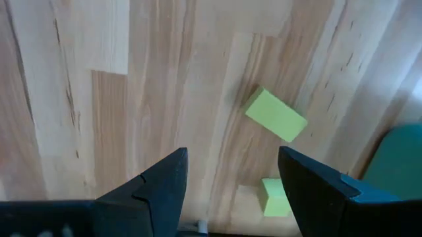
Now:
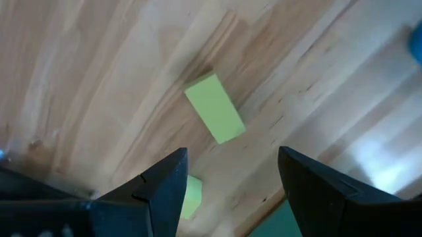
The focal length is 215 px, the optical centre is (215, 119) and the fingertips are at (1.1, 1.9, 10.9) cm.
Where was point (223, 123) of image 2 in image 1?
[286, 124]
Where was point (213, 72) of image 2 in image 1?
[262, 87]
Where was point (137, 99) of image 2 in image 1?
[208, 134]
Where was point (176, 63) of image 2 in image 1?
[228, 94]
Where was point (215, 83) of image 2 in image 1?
[268, 95]
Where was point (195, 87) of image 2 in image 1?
[252, 105]
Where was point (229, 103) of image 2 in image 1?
[284, 105]
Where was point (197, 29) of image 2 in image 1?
[235, 60]
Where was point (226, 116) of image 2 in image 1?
[287, 118]
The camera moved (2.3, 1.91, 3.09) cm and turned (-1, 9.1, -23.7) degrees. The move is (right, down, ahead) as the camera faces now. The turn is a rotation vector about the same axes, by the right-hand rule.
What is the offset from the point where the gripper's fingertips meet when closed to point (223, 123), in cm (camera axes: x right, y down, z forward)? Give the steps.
In image 1: (286, 124)
Lens distortion: small
Corrected for the turn = (286, 124) rotated by (1, -9.1, 23.7) degrees = (244, 140)
Parallax in x = 244 − 223 = 21 px
Pixels from centre = 244 − 215 = 29 px
Depth = (focal length × move right − pixels from centre × move ahead) ÷ parallax = (215 × 2.3 − 29 × 3.09) ÷ 21 = (494.5 − 89.61) ÷ 21 = 404.89 ÷ 21 = 19.3 cm
Right of the camera = (x − centre x) × depth ÷ focal length = (223 − 215) × 19.3 ÷ 215 = 0.7 cm
Down from the camera = (y − centre y) × depth ÷ focal length = (123 − 119) × 19.3 ÷ 215 = 0.4 cm
Offset = (right, down, depth) − fingertips = (0.7, 0.4, 19.3) − (1.1, 1.9, 10.9) = (-0.4, -1.5, 8.4) cm
Is that point where the fingertips would close? no
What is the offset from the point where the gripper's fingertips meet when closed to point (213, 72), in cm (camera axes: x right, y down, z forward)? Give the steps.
In image 1: (262, 87)
Lens distortion: small
Corrected for the turn = (262, 87) rotated by (1, -9.1, 23.7) degrees = (237, 98)
Parallax in y = 98 − 72 = 26 px
Pixels from centre = 98 − 119 = -21 px
Depth = (focal length × move down − pixels from centre × move ahead) ÷ parallax = (215 × 1.91 − (-21) × 3.09) ÷ 26 = (410.65 − (-64.89)) ÷ 26 = 475.54 ÷ 26 = 18.3 cm
Right of the camera = (x − centre x) × depth ÷ focal length = (213 − 215) × 18.3 ÷ 215 = -0.2 cm
Down from the camera = (y − centre y) × depth ÷ focal length = (72 − 119) × 18.3 ÷ 215 = -4.0 cm
Offset = (right, down, depth) − fingertips = (-0.2, -4.0, 18.3) − (1.1, 1.9, 10.9) = (-1.3, -5.9, 7.4) cm
Is that point where the fingertips would close? no
